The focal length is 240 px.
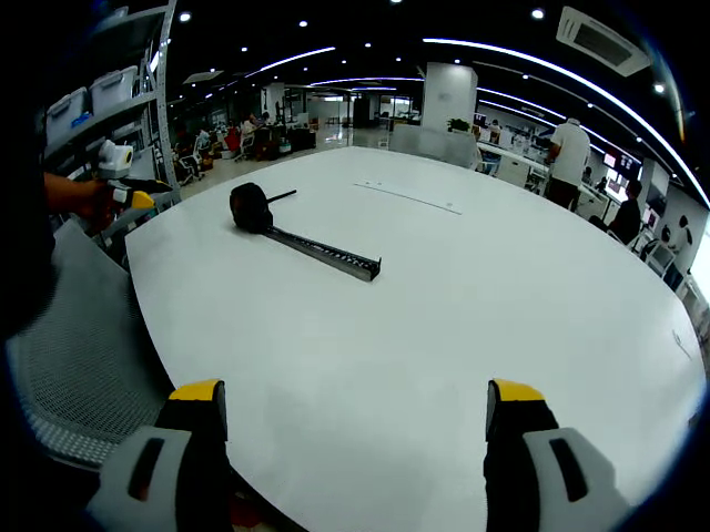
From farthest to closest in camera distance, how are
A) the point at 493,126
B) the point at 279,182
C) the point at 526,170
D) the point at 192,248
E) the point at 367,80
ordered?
the point at 367,80 → the point at 493,126 → the point at 526,170 → the point at 279,182 → the point at 192,248

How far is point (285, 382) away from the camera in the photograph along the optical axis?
194 mm

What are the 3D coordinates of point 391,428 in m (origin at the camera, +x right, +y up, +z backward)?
(0.028, -0.128, -0.164)

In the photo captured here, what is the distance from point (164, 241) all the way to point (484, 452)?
64.1cm

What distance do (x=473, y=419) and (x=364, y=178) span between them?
0.66m

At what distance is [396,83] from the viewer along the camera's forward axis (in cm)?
473.2

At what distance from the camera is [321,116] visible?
5.21 metres

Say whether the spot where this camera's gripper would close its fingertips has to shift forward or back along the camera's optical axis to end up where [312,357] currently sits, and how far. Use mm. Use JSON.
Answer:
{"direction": "forward", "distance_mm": 93}

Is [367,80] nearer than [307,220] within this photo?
No

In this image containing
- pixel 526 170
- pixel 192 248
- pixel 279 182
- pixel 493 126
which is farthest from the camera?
pixel 493 126

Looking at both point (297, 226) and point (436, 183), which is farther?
point (436, 183)

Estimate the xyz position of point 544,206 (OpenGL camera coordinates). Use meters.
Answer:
(0.725, 0.264, -0.667)

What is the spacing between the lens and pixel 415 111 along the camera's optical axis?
16.190 ft

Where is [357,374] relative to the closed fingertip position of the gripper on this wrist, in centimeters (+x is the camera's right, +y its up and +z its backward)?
(-0.3, -3.1, -8.1)

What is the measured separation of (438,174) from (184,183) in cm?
456.1

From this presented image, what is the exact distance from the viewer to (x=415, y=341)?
236 mm

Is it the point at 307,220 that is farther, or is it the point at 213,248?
the point at 307,220

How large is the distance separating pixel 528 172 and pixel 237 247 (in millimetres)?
3267

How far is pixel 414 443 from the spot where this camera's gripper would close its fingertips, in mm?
92

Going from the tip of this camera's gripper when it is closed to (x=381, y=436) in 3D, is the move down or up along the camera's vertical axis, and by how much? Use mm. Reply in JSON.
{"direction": "down", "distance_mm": 71}

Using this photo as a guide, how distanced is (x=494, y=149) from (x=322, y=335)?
355.7 centimetres

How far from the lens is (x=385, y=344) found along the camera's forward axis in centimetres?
23.4

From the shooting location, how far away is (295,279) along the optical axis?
306 millimetres

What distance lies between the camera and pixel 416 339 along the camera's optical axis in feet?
0.78

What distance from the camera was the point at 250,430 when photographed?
0.15m

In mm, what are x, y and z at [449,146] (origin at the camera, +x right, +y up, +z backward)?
(460, 635, -975)

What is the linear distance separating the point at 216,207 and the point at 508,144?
597.1 cm
